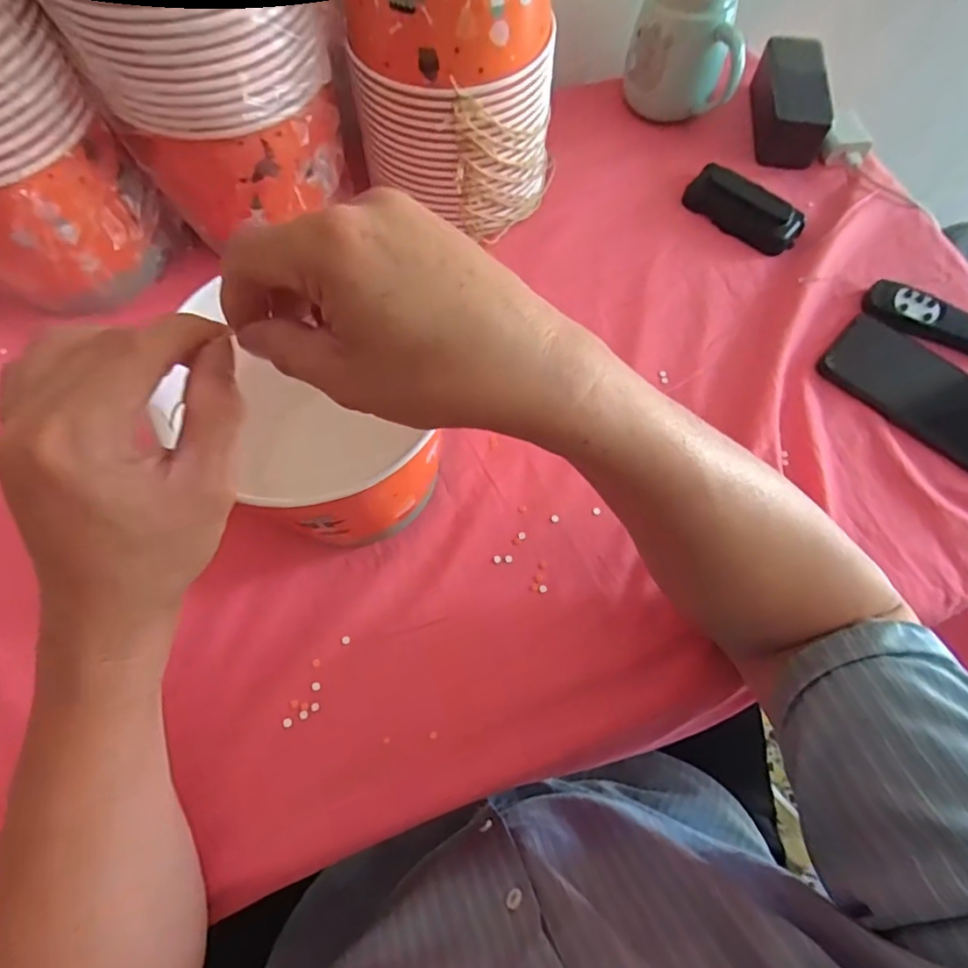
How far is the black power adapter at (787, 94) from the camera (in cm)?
56.5
